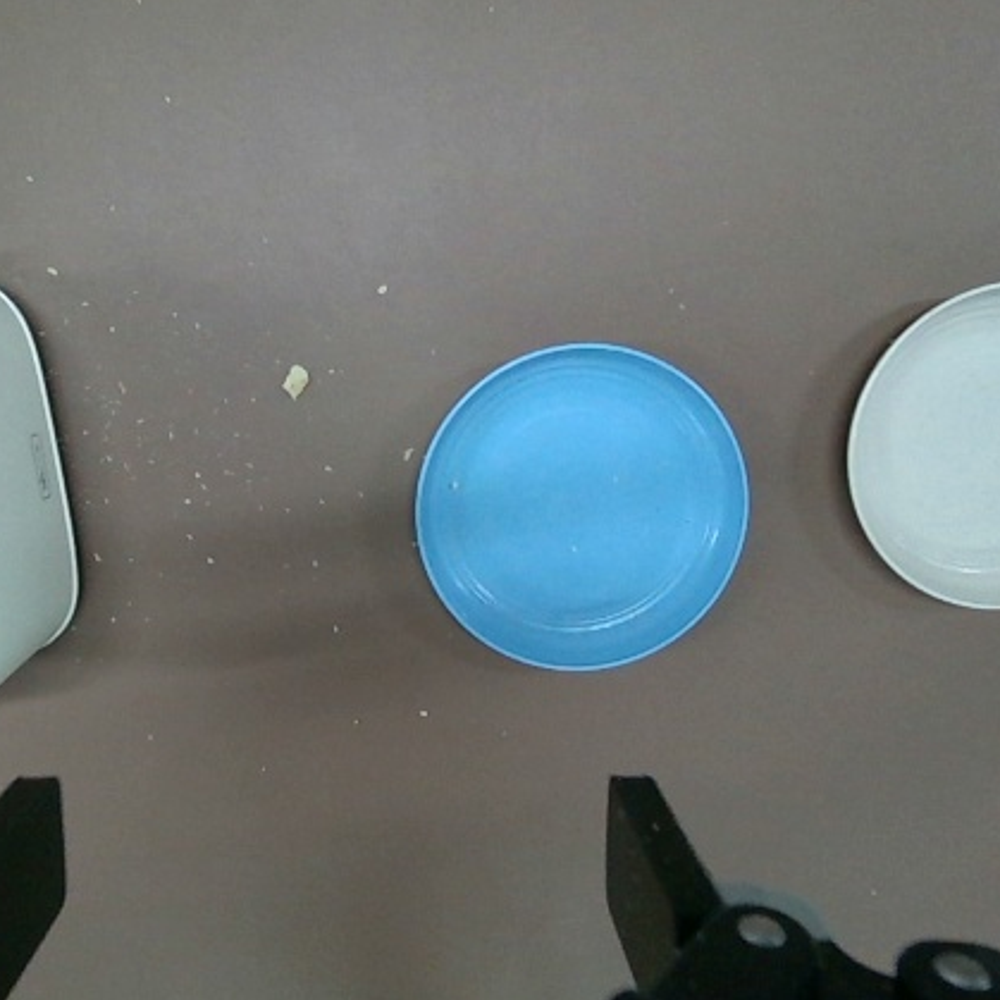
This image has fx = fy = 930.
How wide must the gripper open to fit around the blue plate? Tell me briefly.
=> Somewhere near 19.8 cm.
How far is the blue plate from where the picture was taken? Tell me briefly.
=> About 56.5 cm.
